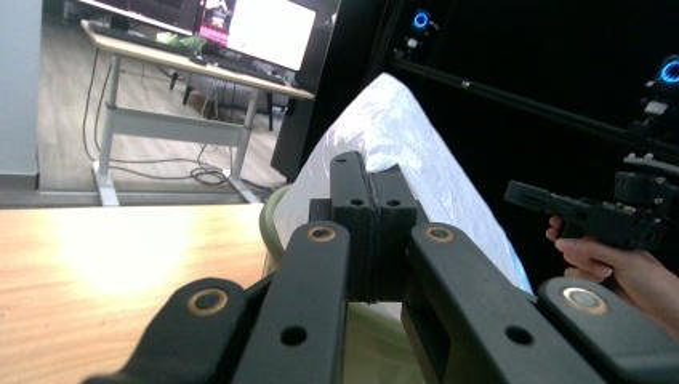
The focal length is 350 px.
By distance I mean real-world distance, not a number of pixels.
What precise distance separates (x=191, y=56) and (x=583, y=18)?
4.985 feet

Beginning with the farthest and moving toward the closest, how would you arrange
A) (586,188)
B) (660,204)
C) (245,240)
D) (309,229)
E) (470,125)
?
(470,125), (586,188), (245,240), (660,204), (309,229)

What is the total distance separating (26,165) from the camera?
149.9 centimetres

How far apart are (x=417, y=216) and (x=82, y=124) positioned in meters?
2.869

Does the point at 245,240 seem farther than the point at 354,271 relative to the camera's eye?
Yes

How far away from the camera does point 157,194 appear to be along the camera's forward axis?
1856mm

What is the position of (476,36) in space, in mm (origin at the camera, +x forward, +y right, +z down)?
(1377, 547, -623)

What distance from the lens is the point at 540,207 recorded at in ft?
1.223

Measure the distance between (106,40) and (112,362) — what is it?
1.454 meters

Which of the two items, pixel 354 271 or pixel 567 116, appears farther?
pixel 567 116

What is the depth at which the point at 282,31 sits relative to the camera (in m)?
1.939

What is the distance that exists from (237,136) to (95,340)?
6.421 ft

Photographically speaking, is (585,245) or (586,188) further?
(586,188)

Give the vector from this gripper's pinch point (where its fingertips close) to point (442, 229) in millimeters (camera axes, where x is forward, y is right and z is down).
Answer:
(-29, 19, 13)

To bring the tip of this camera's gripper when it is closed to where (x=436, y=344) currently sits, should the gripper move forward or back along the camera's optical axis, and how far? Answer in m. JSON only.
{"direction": "back", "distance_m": 0.037}

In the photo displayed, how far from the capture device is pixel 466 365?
0.173ft

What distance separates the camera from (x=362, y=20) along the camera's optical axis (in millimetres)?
1668

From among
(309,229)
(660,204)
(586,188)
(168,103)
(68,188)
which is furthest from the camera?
(168,103)

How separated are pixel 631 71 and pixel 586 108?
0.470ft

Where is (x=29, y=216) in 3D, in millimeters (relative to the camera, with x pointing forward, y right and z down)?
(456, -409, 33)

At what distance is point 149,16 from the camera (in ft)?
5.252

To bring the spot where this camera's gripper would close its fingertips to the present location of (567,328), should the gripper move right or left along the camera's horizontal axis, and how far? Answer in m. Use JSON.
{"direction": "right", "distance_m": 0.030}

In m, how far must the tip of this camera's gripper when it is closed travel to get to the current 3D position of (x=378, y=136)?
0.047

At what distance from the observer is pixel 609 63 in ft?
3.508

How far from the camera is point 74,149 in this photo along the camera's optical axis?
6.457 ft

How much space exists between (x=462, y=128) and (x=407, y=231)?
1.446 metres

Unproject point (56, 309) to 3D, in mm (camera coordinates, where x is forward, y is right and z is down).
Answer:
(346, -284, 118)
